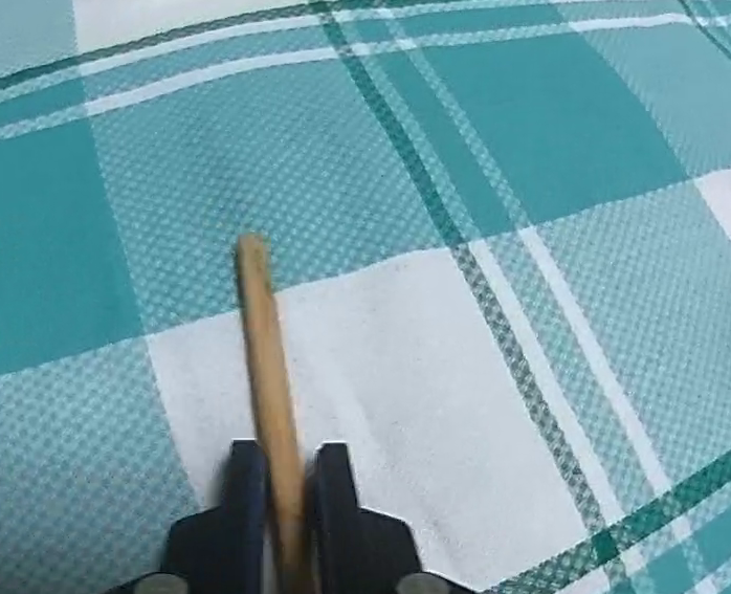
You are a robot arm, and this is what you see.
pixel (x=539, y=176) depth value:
172 millimetres
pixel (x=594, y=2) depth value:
227 millimetres
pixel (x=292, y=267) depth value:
145 millimetres
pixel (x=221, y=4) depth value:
190 millimetres
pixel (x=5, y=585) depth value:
101 millimetres
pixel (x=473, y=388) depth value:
137 millimetres
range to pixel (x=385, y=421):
131 millimetres
